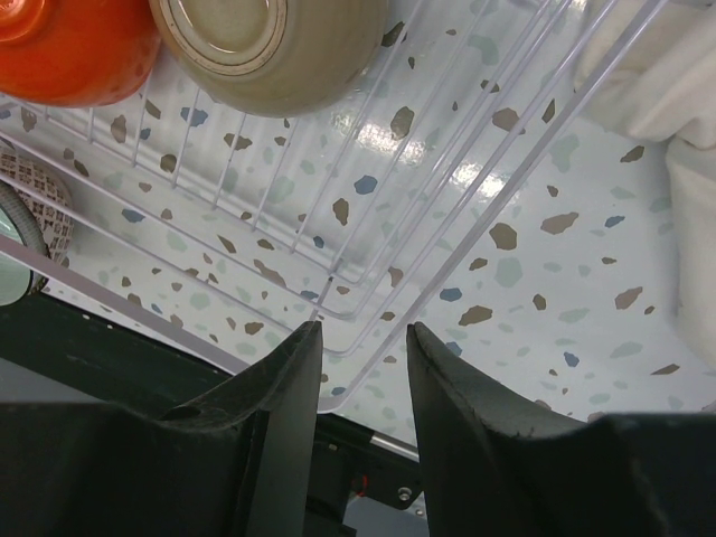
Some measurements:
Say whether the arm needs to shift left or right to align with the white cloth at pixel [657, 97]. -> Measured against the claw, the white cloth lies right.
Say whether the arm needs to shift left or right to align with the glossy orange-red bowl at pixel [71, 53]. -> Measured against the claw, the glossy orange-red bowl lies left.
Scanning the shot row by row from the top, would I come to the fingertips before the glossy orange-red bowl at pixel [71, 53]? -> No.
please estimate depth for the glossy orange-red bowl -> Relative to the camera, the glossy orange-red bowl sits at a depth of 7.7 inches.
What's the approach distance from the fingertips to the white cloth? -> Projected onto the approach axis, the distance from the fingertips to the white cloth comes to 3.6 inches.
